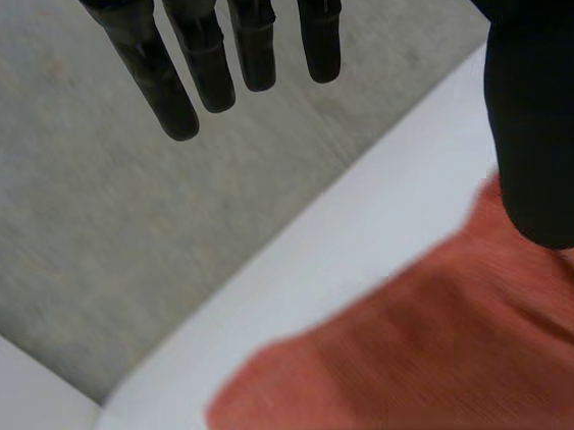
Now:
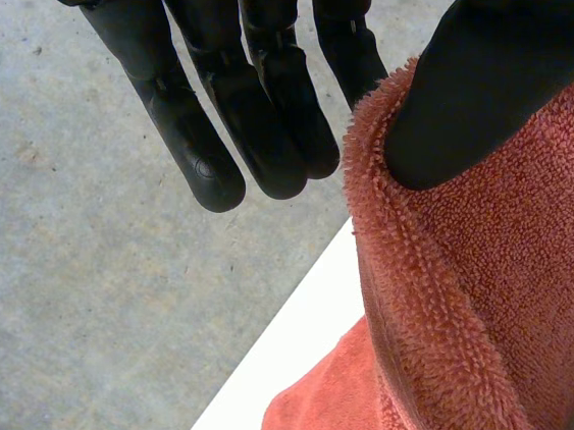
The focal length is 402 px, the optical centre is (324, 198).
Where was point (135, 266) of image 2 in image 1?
[136, 187]
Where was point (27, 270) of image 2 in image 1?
[37, 174]
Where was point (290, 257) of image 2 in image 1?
[279, 203]
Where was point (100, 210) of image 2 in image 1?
[111, 130]
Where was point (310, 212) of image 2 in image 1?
[304, 165]
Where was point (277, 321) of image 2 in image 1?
[259, 258]
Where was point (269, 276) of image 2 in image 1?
[258, 217]
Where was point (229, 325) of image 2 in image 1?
[215, 255]
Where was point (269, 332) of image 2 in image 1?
[250, 267]
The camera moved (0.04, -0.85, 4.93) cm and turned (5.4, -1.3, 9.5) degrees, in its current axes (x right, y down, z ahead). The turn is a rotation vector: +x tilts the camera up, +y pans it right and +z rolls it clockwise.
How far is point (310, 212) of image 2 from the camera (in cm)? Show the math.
In image 1: (304, 165)
Lens distortion: small
With the camera's turn undone = (304, 165) rotated by (-5.4, 1.3, -9.5) degrees = (311, 206)
Shift in y = 206 - 212 = -6 px, too small to triangulate
Estimated depth: about 64.5 cm
